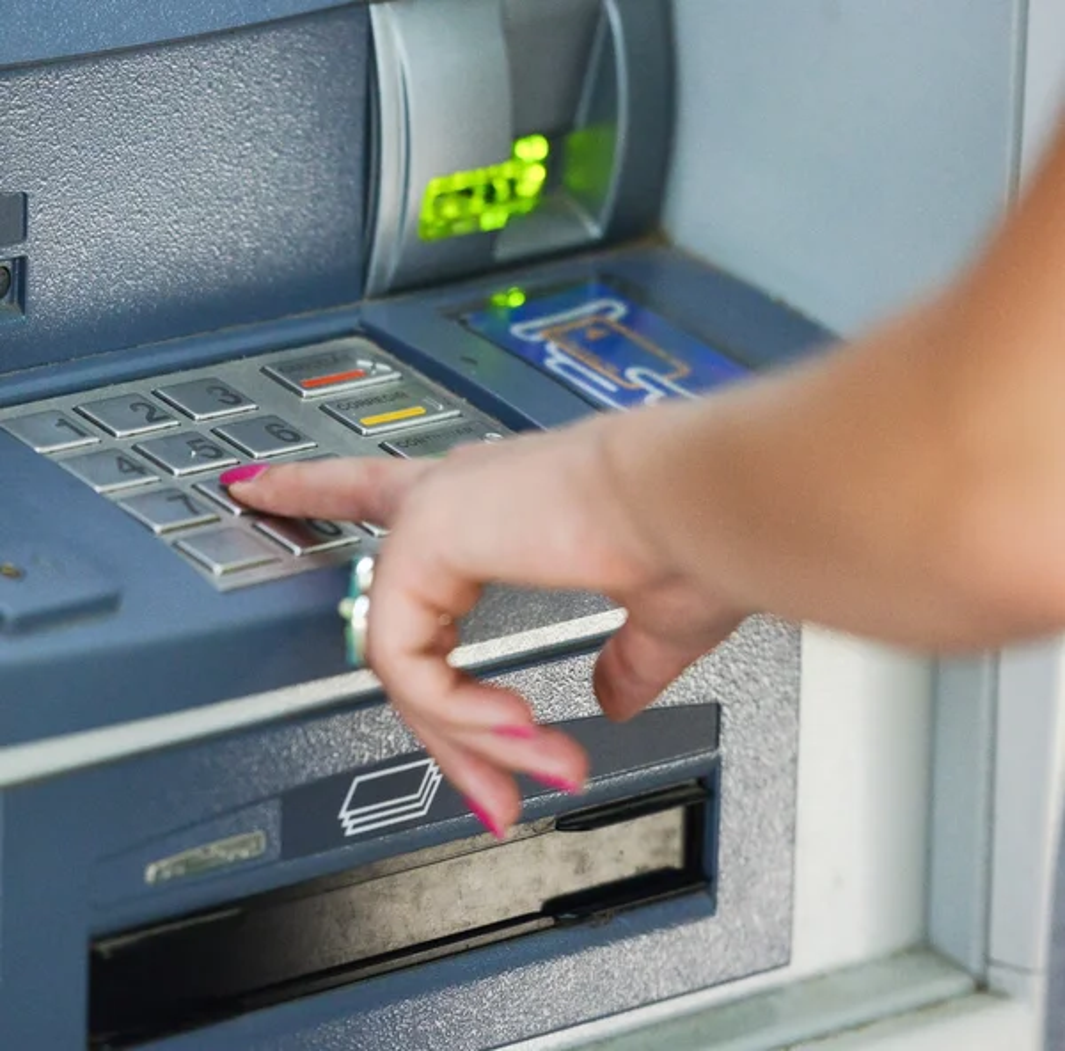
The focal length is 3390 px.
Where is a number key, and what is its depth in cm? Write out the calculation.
Position in the image: (307, 535)
Endpoints: (256, 528), (357, 538)
Apparent size = √((357 − 256)² + (538 − 528)²) = 101 px
True size ≈ 2.8 cm
Distance = focal length × true size / apparent size = 3390 × 2.8 / 101 = 94.0 cm
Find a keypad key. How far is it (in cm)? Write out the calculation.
Position in the image: (332, 370)
Endpoints: (268, 375), (389, 364)
Apparent size = √((389 − 268)² + (375 − 364)²) = 121 px
True size ≈ 3.6 cm
Distance = focal length × true size / apparent size = 3390 × 3.6 / 121 = 100.9 cm
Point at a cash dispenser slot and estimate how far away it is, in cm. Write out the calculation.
Position in the image: (398, 916)
Endpoints: (89, 996), (707, 831)
Apparent size = √((707 − 89)² + (996 − 831)²) = 640 px
True size ≈ 18.2 cm
Distance = focal length × true size / apparent size = 3390 × 18.2 / 640 = 96.4 cm
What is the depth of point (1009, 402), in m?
0.656
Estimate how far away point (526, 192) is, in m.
1.068
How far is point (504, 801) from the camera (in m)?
0.831
